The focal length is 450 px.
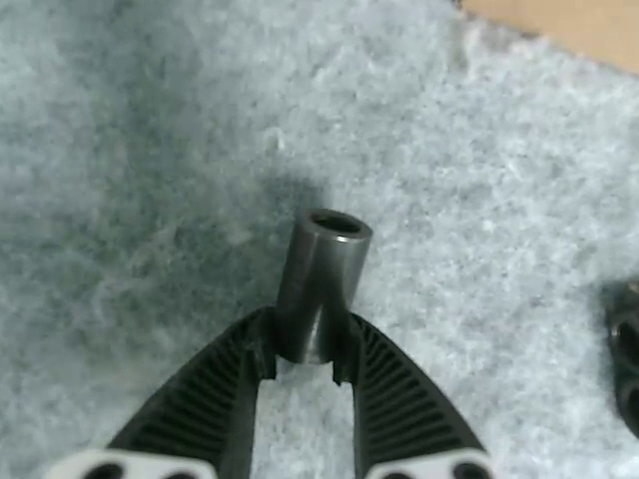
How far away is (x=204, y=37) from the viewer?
0.130 metres

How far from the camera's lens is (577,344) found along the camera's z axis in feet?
0.419

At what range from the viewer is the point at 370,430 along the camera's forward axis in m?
0.086

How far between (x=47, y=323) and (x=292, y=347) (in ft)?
0.220

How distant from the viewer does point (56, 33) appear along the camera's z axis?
0.417 ft

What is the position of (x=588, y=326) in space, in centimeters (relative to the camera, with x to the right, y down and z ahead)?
(7.3, 2.5, 12.8)

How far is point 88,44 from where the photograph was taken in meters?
0.127

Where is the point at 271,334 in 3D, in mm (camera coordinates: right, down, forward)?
(-15, 24, 113)

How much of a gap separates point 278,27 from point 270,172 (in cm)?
4.3

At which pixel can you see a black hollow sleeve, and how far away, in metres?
(321, 279), 0.104 metres

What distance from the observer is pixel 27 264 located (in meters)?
0.122

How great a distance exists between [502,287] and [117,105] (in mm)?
120

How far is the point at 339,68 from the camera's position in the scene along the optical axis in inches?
5.16

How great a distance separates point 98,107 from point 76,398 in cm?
8.0

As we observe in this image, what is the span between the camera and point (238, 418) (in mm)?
88
